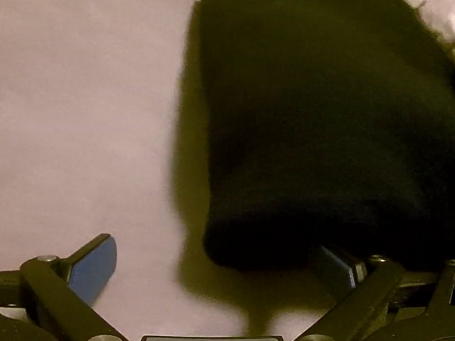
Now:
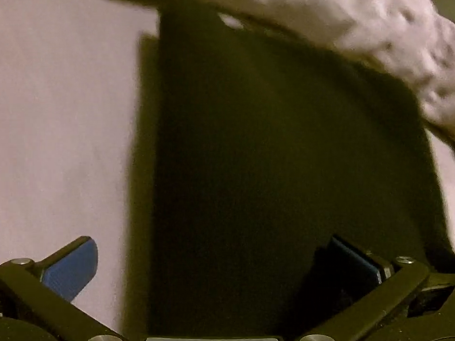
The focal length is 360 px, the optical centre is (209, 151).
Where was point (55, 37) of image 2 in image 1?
[157, 7]
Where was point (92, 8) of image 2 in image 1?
out of view
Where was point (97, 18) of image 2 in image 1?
out of view
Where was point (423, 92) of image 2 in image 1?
out of view
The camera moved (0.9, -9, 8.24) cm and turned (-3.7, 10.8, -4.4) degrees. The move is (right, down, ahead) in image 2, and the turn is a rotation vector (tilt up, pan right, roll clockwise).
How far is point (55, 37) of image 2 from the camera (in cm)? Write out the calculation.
Same point in image 1: (157, 7)
Lens distortion: too large to triangulate
Estimated depth ≈ 23.3 cm
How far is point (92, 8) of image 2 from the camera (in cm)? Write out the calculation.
Same point in image 1: out of view, so can't triangulate
Estimated depth ≈ 27.4 cm
